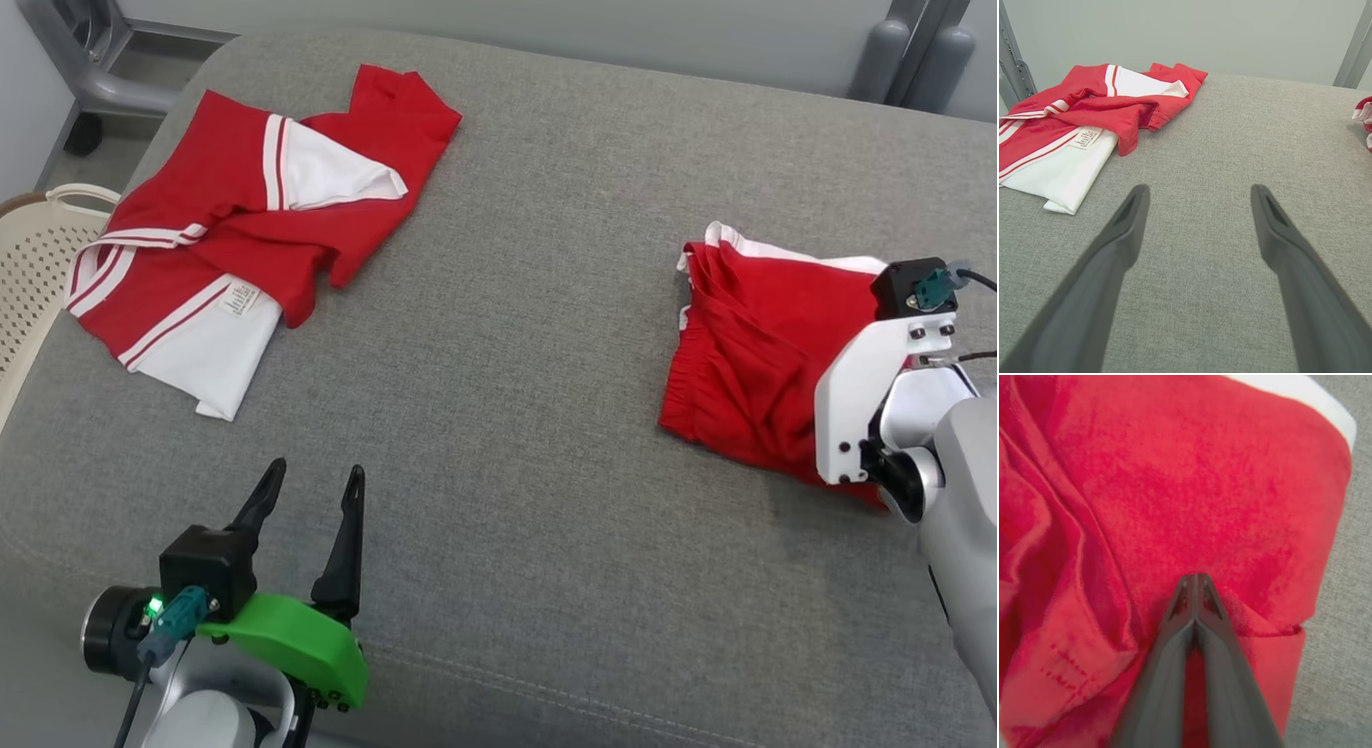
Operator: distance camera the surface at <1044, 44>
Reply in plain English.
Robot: Measured from the camera, the surface at <1044, 44> is 0.751m away.
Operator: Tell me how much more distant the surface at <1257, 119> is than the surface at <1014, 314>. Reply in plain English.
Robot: From the camera, the surface at <1257, 119> is more distant than the surface at <1014, 314> by 0.146m.
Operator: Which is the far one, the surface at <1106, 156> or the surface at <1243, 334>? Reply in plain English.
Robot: Between the surface at <1106, 156> and the surface at <1243, 334>, the greater distance from the camera belongs to the surface at <1106, 156>.
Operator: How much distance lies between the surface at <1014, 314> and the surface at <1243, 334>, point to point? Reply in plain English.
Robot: Between the surface at <1014, 314> and the surface at <1243, 334>, the distance is 0.156m.
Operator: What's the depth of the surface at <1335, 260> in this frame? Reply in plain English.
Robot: Looking through the camera, the surface at <1335, 260> is about 0.198m away.
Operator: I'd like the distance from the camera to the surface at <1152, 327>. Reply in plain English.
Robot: Looking through the camera, the surface at <1152, 327> is about 0.172m away.
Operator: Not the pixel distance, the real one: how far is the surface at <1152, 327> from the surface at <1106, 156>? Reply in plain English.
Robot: In the real scene, the surface at <1152, 327> and the surface at <1106, 156> are separated by 0.160m, point to point.
